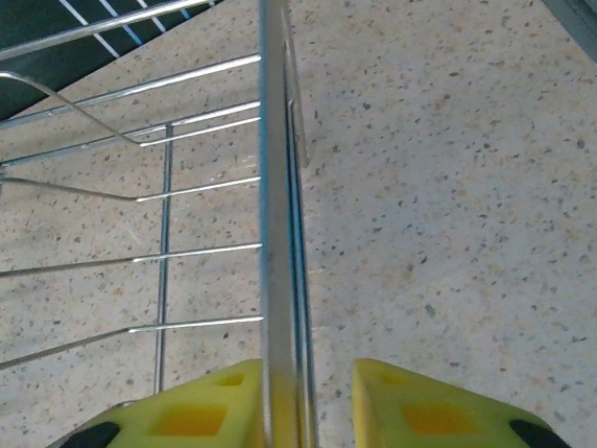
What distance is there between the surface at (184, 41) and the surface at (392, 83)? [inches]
about 5.5 inches
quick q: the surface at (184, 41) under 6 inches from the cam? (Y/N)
N
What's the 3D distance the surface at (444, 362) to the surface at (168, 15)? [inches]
about 10.1 inches
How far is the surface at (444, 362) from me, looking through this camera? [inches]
about 6.3 inches
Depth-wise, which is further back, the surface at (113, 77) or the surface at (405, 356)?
the surface at (113, 77)
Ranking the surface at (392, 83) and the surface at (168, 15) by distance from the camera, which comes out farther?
the surface at (168, 15)
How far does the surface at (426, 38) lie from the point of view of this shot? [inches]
about 8.3 inches
